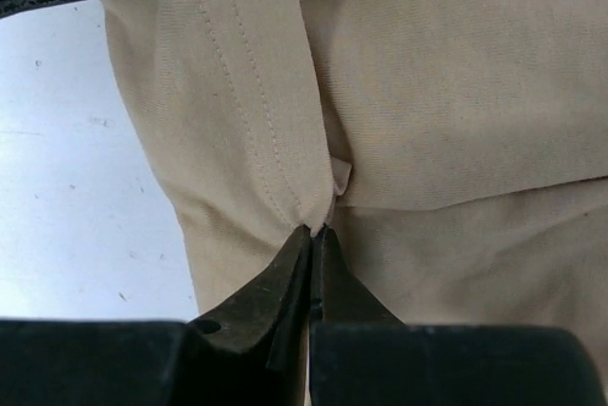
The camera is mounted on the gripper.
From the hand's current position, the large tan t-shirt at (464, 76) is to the right.
